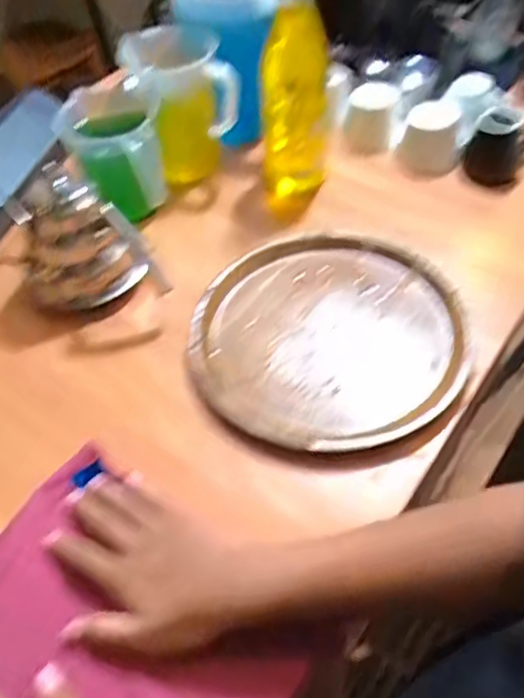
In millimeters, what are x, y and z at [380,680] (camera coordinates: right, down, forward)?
(84, 235, 438)

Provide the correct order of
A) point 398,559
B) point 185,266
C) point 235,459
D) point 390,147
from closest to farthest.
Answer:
point 398,559, point 235,459, point 185,266, point 390,147

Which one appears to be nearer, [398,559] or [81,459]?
[398,559]

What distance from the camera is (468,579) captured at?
429mm

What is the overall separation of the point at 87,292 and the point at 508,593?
522 millimetres

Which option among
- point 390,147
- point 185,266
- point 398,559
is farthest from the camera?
point 390,147

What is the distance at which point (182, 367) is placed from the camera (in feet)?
2.109

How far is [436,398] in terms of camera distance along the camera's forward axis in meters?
0.596

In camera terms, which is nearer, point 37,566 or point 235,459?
point 37,566

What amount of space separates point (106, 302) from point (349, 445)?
0.332 metres

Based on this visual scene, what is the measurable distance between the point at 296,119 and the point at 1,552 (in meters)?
0.572

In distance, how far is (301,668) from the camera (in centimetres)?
45.0

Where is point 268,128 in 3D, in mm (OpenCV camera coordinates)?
(9, -288, 790)

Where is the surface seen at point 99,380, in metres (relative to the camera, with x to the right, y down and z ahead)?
(-0.173, 0.034, 0.653)

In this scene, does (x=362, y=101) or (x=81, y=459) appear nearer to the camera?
(x=81, y=459)

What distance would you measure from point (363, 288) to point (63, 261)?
0.341 metres

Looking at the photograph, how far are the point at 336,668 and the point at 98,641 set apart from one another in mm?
180

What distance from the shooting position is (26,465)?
24.21 inches

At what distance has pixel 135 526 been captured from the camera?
1.733 ft

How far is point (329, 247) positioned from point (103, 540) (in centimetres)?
42.3

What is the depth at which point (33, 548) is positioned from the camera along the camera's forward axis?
20.76 inches

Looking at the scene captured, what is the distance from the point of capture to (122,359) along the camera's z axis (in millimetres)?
669

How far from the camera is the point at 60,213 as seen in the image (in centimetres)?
65.2
